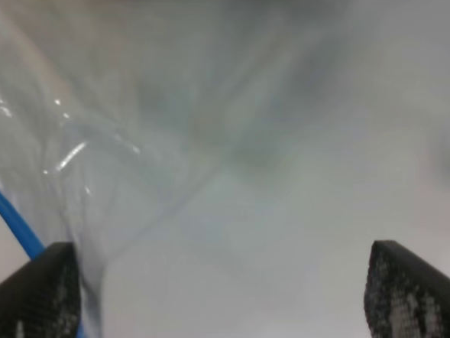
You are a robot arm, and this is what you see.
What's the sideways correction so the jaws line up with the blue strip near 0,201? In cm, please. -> left by 10.3
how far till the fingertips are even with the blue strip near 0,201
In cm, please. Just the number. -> 11.2
